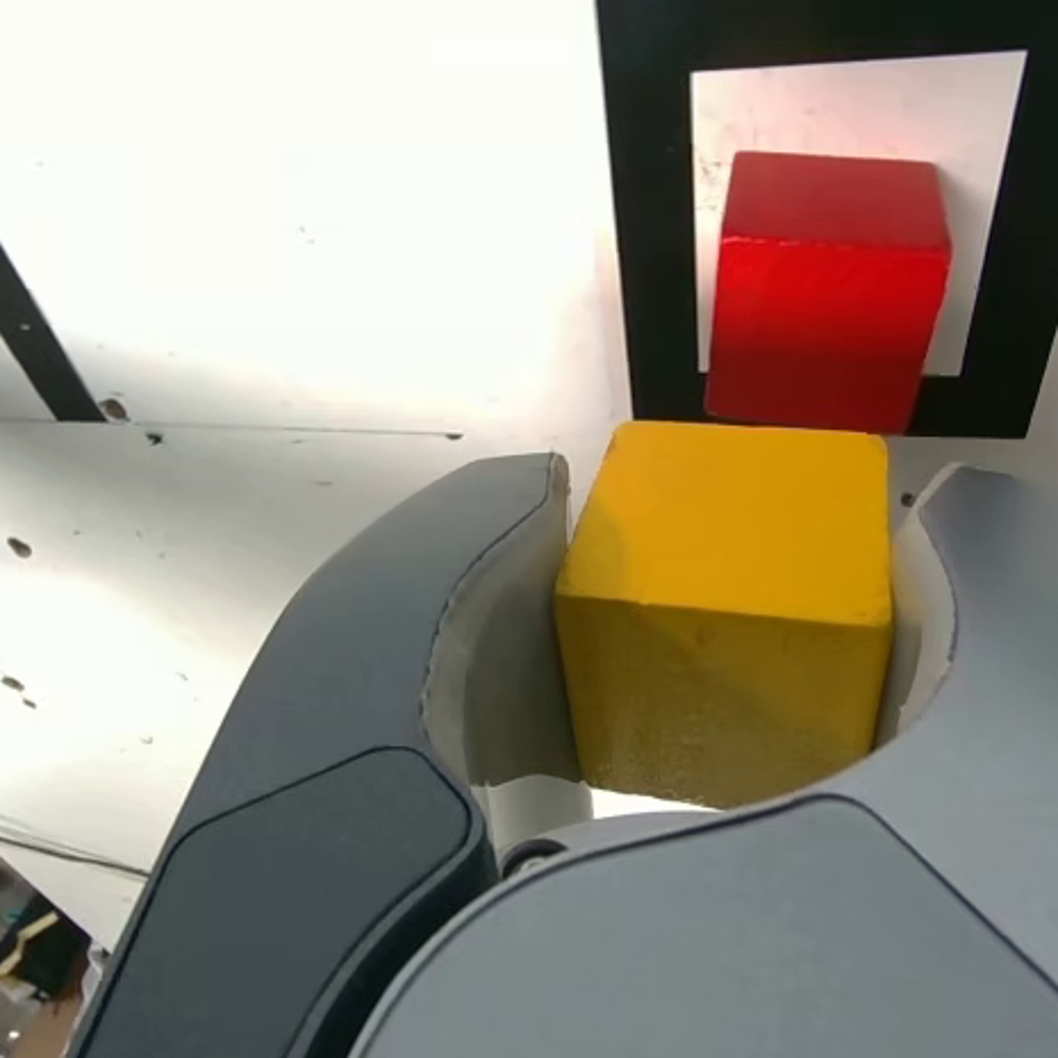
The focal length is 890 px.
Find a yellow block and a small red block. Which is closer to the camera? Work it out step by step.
Yellow block: pixel (724, 576), depth ~ 10.4 cm
Small red block: pixel (836, 242), depth ~ 14.8 cm
Comparison: 10.4 < 14.8
Closer to the camera: yellow block
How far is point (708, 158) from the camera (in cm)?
18.5
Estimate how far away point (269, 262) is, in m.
0.23
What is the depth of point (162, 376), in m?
0.26
